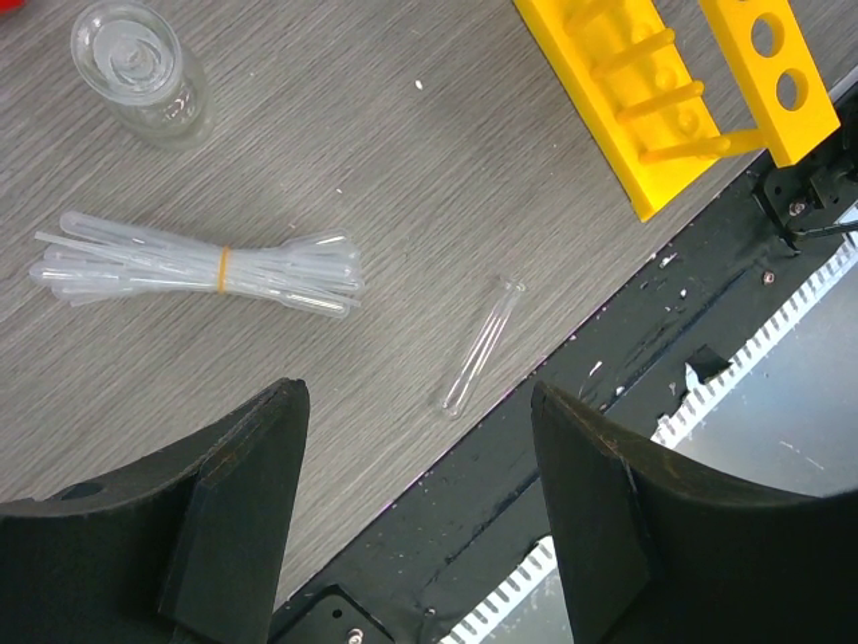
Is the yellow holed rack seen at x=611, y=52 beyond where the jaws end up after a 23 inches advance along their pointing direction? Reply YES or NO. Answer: NO.
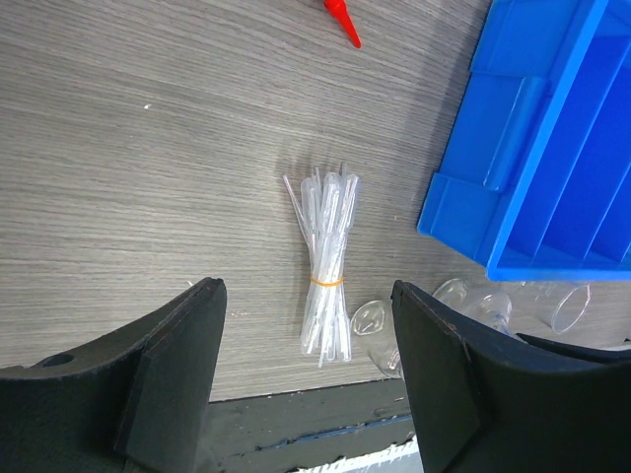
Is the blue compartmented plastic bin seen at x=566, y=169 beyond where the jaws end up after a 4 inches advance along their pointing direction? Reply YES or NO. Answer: YES.
